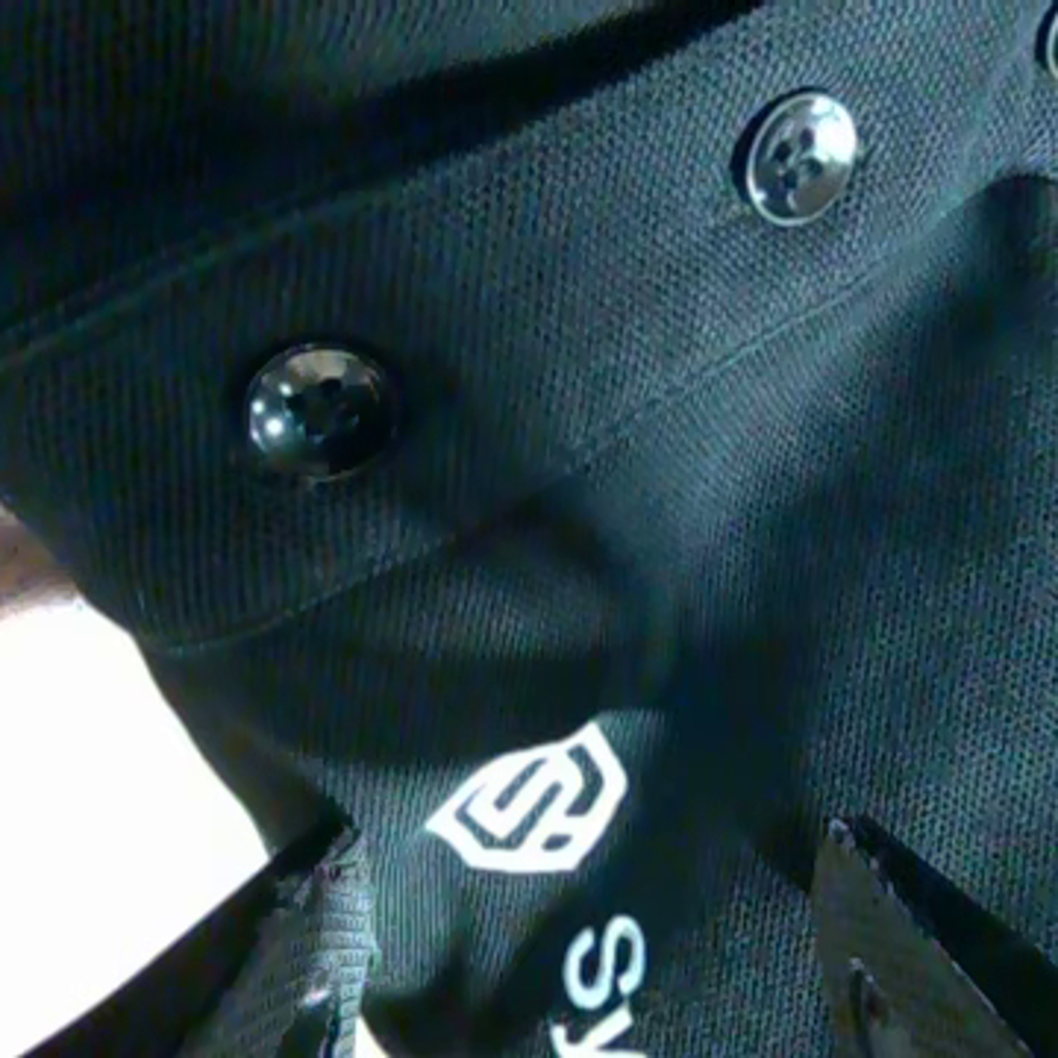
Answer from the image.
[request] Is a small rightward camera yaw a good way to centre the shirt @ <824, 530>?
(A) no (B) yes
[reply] B
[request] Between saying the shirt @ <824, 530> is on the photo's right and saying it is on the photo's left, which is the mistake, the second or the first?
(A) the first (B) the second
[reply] B
